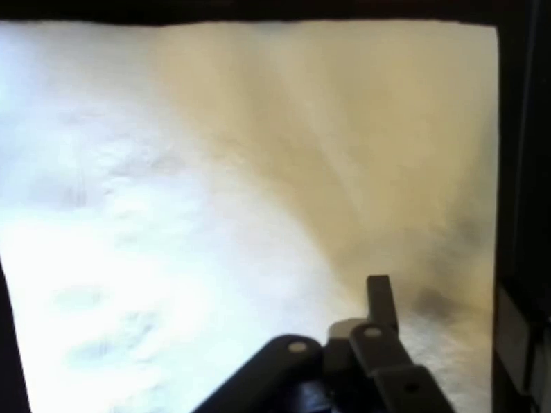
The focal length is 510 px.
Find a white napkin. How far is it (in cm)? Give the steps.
Location: (238, 165)
Edge pixels: (2, 260), (492, 259)
Span in the image = sqrt((492 - 2)^2 + (260 - 259)^2) = 490 px
Actual span: about 16.1 cm
Depth = focal length * actual span / span in the image = 510 * 16.1 / 490 = 16.8 cm
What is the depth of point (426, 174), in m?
0.165
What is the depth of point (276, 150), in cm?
16.6
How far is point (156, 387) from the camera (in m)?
0.182
